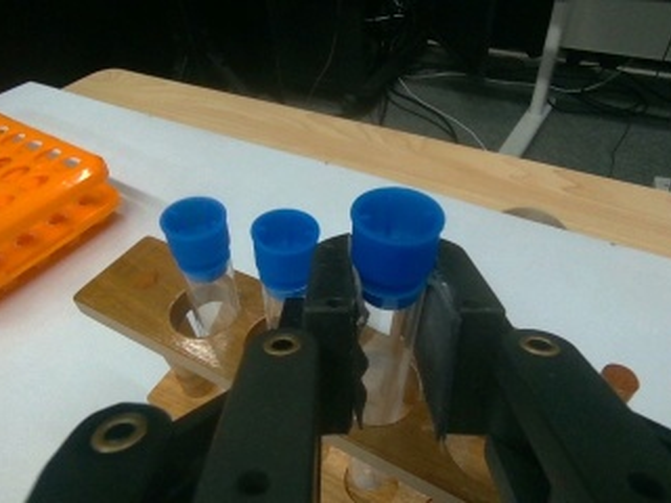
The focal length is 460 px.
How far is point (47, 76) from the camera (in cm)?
115.5
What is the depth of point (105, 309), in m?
0.147
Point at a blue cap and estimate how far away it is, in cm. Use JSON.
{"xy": [397, 214], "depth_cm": 7.5}
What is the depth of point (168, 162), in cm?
36.9
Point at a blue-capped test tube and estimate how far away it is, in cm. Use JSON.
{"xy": [193, 216], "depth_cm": 11.6}
